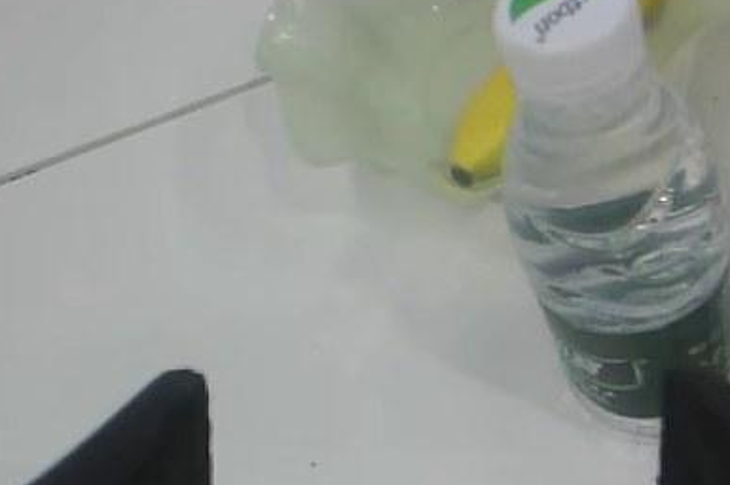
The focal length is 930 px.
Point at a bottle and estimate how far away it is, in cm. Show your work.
Pixel: (611, 179)
Endpoints: (510, 229), (710, 163)
Size in pixels = sqrt((710 - 510)^2 + (229 - 163)^2) = 211 px
Actual size ≈ 5.4 cm
Depth = focal length * actual size / size in pixels = 930 * 5.4 / 211 = 23.8 cm
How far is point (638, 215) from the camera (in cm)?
23.1
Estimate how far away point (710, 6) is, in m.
0.39
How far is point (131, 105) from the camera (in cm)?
52.3
